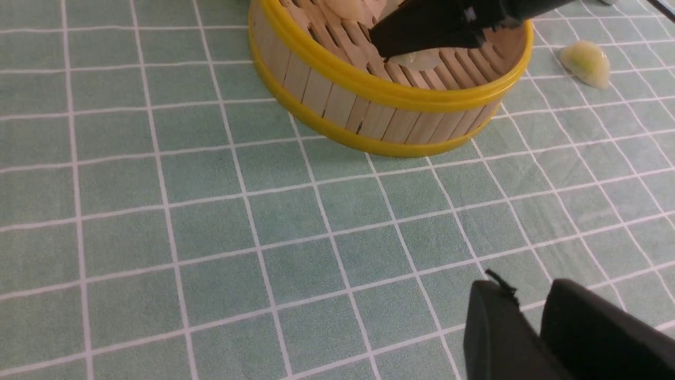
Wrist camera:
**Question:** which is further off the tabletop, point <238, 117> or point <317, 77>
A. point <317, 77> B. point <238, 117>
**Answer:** A

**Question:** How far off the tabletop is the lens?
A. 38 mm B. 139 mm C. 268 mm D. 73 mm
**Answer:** C

